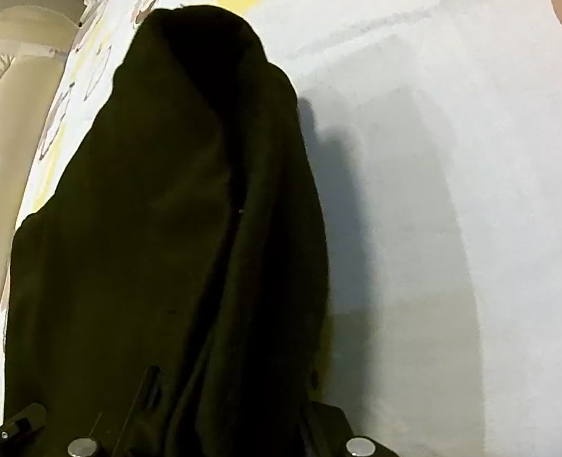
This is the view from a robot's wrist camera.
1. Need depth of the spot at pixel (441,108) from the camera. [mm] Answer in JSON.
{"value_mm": 113}
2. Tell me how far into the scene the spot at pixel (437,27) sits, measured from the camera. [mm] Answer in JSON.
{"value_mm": 120}
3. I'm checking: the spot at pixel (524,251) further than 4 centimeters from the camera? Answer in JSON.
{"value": true}
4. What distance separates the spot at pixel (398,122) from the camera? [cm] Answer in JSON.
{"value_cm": 12.4}
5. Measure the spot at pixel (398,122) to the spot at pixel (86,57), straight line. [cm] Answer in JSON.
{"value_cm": 107.5}
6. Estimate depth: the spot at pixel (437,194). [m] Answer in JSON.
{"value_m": 0.107}
